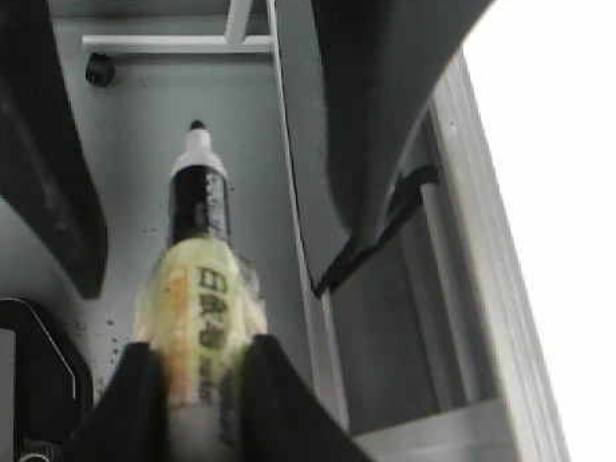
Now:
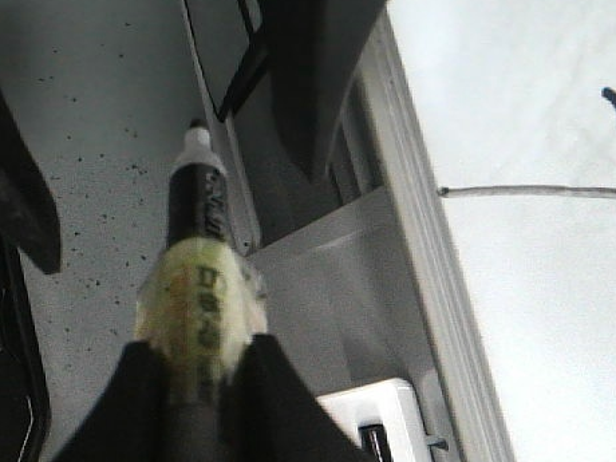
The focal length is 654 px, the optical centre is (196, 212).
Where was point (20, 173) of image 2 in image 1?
moved
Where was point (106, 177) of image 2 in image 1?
hidden
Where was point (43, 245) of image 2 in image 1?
moved
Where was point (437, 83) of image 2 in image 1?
[561, 312]
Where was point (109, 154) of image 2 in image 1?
hidden
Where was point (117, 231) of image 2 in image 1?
hidden
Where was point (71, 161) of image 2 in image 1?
hidden
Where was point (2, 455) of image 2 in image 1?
out of view
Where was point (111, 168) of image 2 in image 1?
hidden
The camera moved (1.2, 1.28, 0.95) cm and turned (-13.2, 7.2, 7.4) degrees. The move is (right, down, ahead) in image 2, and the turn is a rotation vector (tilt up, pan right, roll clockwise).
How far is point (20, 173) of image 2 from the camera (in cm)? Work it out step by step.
In image 1: it moved, so can't triangulate
Estimated depth ≈ 14.0 cm
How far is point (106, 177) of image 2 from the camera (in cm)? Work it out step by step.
In image 1: hidden, so can't triangulate
Estimated depth ≈ 111.9 cm
